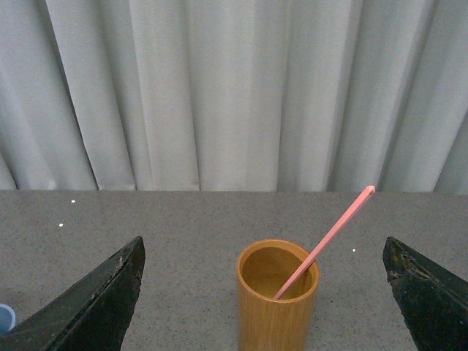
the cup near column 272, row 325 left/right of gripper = right
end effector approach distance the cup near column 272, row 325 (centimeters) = 8.7
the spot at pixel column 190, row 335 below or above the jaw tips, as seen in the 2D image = below
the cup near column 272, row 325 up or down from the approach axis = down
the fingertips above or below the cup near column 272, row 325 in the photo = above
